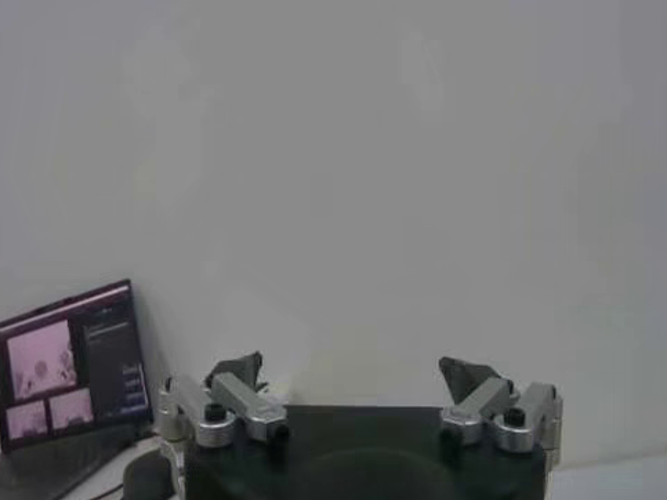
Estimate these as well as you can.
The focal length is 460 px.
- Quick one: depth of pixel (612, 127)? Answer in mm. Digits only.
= 580
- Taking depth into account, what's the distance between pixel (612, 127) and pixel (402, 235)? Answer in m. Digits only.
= 0.305
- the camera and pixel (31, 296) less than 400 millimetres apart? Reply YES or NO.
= NO.
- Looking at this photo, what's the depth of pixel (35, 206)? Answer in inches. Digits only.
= 33.8
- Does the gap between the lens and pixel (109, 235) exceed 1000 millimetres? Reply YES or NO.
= NO.
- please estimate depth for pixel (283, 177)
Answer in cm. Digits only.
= 71.5
